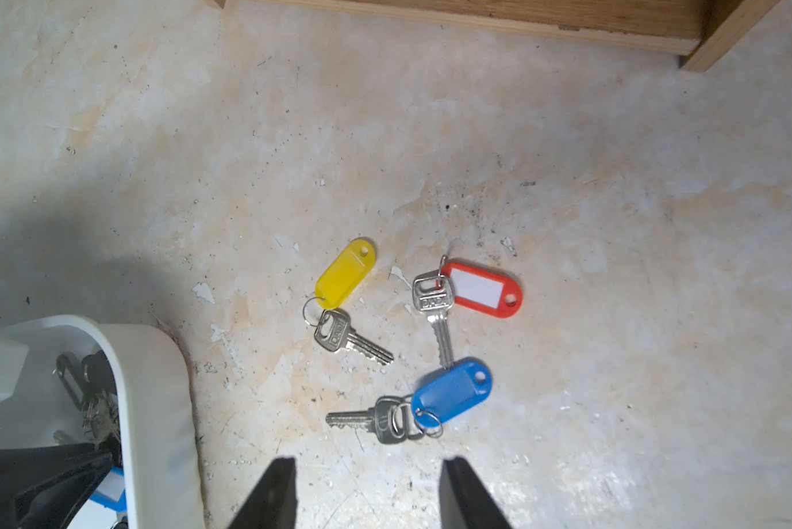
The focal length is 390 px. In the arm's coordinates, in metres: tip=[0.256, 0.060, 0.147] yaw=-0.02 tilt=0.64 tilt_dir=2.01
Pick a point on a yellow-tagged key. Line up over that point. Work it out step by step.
Yellow-tagged key: at (345, 273)
Going straight down, the gripper lands at: (427, 380)
Error right in the picture ≈ -0.050 m
Error up in the picture ≈ 0.059 m
Picture right, in the arm's axes = (cos(yaw), sin(yaw)) = (cos(-0.02), sin(-0.02)) = (1.000, -0.020)
Picture up, in the arm's axes = (-sin(yaw), cos(yaw)) = (0.020, 1.000)
Move = error right * picture right + error up * picture up = -0.050 * (1.000, -0.020) + 0.059 * (0.020, 1.000) = (-0.049, 0.060) m
Goal = tip + move = (0.256, 0.060) + (-0.049, 0.060) = (0.207, 0.120) m
Length of the move = sqrt((-0.049)^2 + 0.060^2) = 0.077 m
Lined up already (within 0.02 m)? 0.077 >= 0.02, so no
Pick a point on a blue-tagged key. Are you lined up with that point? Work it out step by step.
Blue-tagged key: at (451, 391)
Going straight down, the gripper lands at: (427, 380)
Error right in the picture ≈ 0.013 m
Error up in the picture ≈ -0.006 m
Picture right, in the arm's axes = (cos(yaw), sin(yaw)) = (cos(-0.02), sin(-0.02)) = (1.000, -0.020)
Picture up, in the arm's axes = (-sin(yaw), cos(yaw)) = (0.020, 1.000)
Move = error right * picture right + error up * picture up = 0.013 * (1.000, -0.020) + (-0.006) * (0.020, 1.000) = (0.013, -0.006) m
Goal = tip + move = (0.256, 0.060) + (0.013, -0.006) = (0.269, 0.054) m
Length of the move = sqrt(0.013^2 + (-0.006)^2) = 0.014 m
Lined up (within 0.02 m)? 0.014 < 0.02, so yes
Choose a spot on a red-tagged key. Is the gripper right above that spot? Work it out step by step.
Red-tagged key: at (480, 289)
Going straight down, the gripper lands at: (427, 380)
Error right in the picture ≈ 0.030 m
Error up in the picture ≈ 0.049 m
Picture right, in the arm's axes = (cos(yaw), sin(yaw)) = (cos(-0.02), sin(-0.02)) = (1.000, -0.020)
Picture up, in the arm's axes = (-sin(yaw), cos(yaw)) = (0.020, 1.000)
Move = error right * picture right + error up * picture up = 0.030 * (1.000, -0.020) + 0.049 * (0.020, 1.000) = (0.031, 0.048) m
Goal = tip + move = (0.256, 0.060) + (0.031, 0.048) = (0.287, 0.108) m
Length of the move = sqrt(0.031^2 + 0.048^2) = 0.057 m
Lined up (within 0.02 m)? 0.057 >= 0.02, so no
